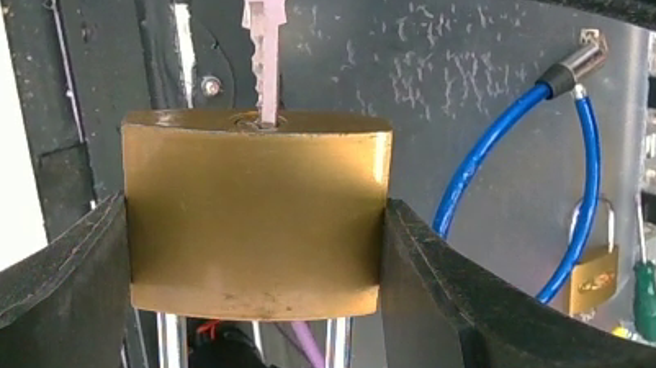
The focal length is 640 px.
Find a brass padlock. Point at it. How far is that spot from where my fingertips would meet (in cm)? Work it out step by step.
Where the fingertips would meet: pixel (261, 216), depth ~ 14.9 cm
Brass padlock: pixel (254, 218), depth ~ 13.2 cm
Ahead = object depth - fingertip depth = 13.2 - 14.9 = -1.7 cm
Right of the fingertips ~ -0.1 cm
Down from the fingertips ~ -0.2 cm
Total distance = sqrt(ahead**2 + right**2 + down**2) = sqrt((-1.7)**2 + (-0.1)**2 + (-0.2)**2) = 1.7 cm
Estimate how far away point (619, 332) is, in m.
0.65
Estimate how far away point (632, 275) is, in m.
0.64
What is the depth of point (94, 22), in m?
0.34
